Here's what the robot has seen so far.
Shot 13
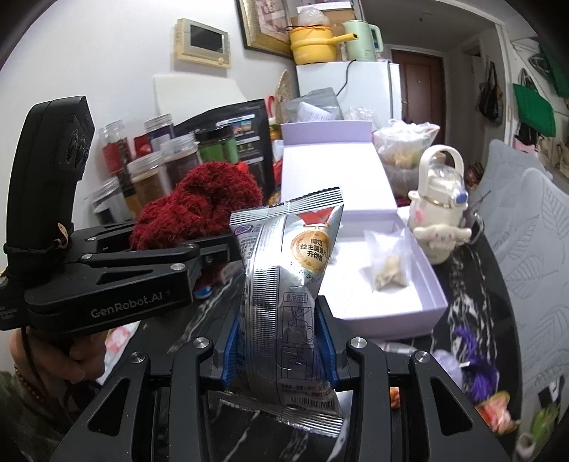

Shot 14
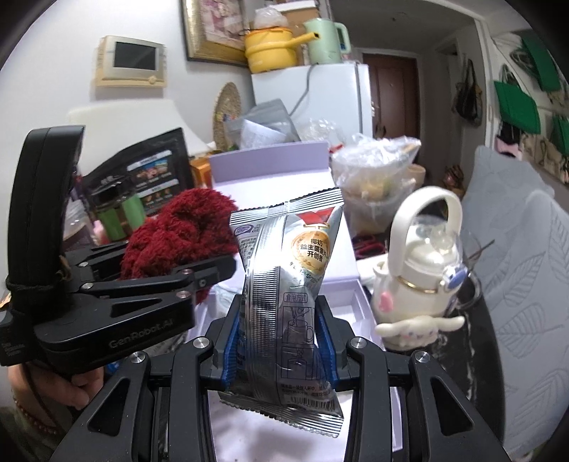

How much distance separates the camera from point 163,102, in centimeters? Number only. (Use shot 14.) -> 47.1
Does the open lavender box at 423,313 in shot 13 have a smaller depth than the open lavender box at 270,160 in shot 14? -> yes
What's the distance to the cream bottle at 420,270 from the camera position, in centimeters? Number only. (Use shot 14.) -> 16.3
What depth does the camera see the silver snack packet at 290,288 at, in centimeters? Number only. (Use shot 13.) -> 8.3
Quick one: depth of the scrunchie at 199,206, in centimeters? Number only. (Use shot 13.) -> 13.2
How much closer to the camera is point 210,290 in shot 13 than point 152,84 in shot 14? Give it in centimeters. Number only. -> 6.2
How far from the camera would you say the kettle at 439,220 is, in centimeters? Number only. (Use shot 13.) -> 26.1
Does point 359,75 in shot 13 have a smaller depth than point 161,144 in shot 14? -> no
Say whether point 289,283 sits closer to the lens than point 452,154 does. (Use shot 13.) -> yes
